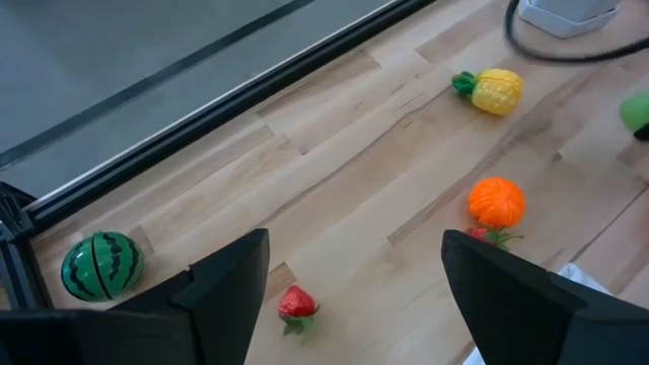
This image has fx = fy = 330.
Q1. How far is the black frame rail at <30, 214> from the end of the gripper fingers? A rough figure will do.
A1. 394 mm

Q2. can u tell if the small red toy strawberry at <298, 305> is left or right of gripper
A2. left

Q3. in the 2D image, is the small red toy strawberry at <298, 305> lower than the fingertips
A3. yes

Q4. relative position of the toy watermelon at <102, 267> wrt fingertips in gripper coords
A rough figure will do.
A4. left 202 mm; down 105 mm; forward 140 mm

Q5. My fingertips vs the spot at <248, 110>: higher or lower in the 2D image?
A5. lower

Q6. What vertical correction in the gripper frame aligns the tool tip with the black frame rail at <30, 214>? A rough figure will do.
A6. down 88 mm

